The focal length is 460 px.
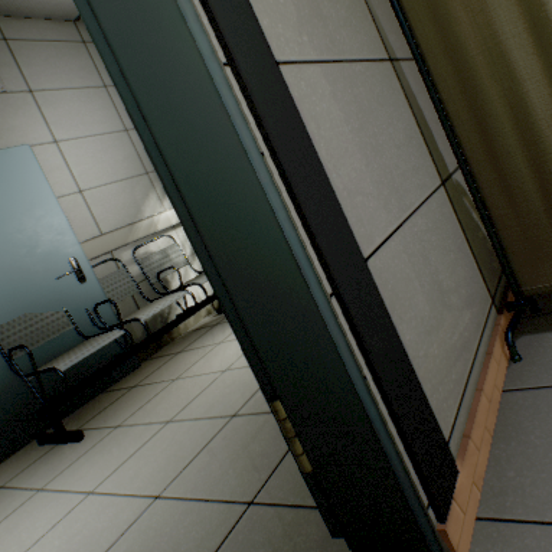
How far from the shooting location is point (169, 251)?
451 cm

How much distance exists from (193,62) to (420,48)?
1.04 metres

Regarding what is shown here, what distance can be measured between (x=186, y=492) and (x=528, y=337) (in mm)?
1385

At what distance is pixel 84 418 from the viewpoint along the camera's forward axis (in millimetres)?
3360

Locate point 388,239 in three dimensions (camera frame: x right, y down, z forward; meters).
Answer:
(0.29, -0.10, 1.19)

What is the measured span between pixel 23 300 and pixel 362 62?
304 cm

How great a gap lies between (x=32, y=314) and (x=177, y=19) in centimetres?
316

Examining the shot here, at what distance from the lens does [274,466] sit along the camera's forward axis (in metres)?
1.70

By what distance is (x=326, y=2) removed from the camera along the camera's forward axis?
1.29 meters

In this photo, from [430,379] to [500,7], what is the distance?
3.69 ft

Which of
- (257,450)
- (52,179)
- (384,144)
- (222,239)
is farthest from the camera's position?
(52,179)

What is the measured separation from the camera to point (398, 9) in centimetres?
150

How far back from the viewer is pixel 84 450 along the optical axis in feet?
9.00

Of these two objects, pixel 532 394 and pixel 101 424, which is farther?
pixel 101 424

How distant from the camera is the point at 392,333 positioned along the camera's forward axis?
1044 mm

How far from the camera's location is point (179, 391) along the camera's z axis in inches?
117

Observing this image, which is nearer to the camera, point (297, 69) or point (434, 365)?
point (297, 69)

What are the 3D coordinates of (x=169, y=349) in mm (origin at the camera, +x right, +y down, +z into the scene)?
(-952, 637, 4225)

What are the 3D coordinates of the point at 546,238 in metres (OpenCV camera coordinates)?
(0.92, -0.13, 1.54)

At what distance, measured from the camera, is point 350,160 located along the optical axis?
3.76 ft

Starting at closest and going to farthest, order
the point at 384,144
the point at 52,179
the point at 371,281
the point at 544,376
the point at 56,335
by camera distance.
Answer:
the point at 371,281, the point at 384,144, the point at 544,376, the point at 56,335, the point at 52,179

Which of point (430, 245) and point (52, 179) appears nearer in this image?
point (430, 245)

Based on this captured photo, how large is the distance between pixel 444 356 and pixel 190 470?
118 cm
